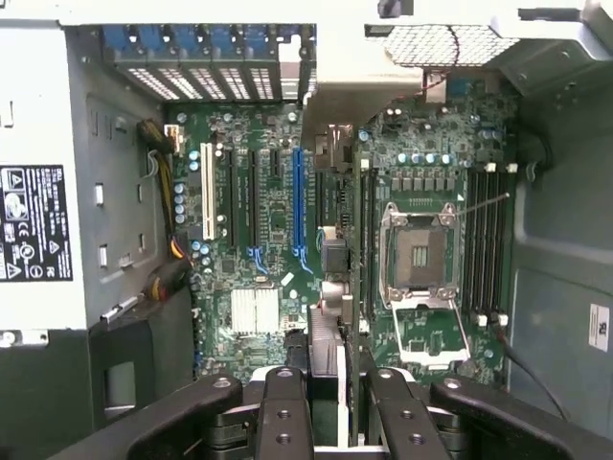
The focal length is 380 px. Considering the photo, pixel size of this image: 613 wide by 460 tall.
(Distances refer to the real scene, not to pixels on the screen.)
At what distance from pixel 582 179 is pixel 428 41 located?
0.154m

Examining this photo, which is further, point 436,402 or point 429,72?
point 429,72

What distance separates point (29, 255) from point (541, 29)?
1.037ft

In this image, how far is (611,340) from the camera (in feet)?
0.828

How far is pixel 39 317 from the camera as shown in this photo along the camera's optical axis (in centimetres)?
21.0

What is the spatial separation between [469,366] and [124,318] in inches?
12.46

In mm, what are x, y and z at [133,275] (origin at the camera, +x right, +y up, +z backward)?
(-128, -30, -279)

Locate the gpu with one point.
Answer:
(331, 253)

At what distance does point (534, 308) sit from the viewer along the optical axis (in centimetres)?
33.4

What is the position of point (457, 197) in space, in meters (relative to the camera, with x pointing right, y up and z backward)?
(0.144, 0.035, -0.357)

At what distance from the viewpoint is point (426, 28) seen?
23.6cm

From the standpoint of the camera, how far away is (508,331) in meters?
0.369

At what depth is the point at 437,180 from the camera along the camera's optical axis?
348mm

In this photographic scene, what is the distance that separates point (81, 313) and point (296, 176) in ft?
0.657

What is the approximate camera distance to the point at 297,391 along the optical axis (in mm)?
96

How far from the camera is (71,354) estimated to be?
8.36 inches

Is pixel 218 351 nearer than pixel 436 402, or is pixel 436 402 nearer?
pixel 436 402

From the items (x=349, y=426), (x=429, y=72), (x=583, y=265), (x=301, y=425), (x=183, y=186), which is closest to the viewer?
(x=301, y=425)
